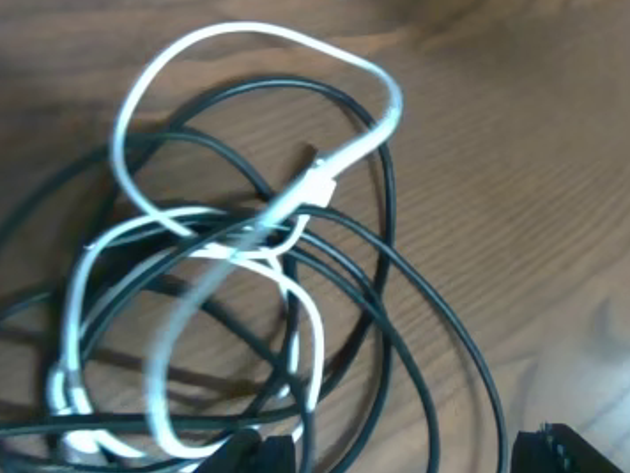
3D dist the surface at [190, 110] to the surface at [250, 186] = 3.9 cm.
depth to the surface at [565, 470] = 6.8 cm.
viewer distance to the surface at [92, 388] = 21.0 cm.
